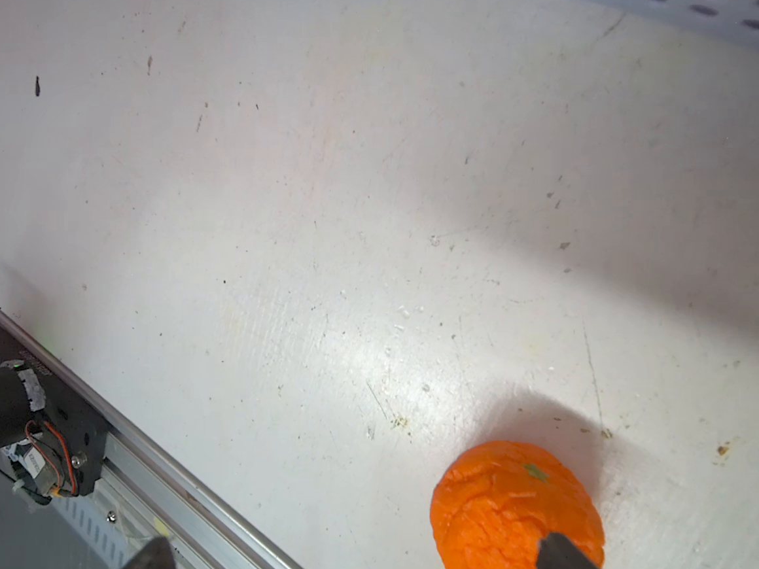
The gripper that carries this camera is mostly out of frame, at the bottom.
Input: Would you need to slide right to line up with the bare orange seen at 510,522? (yes/no)
Output: Yes.
Input: How far ahead of the fingertips is the bare orange seen at 510,522, measured along the gripper's pointing direction, in centimetres?
Output: 4.8 cm.
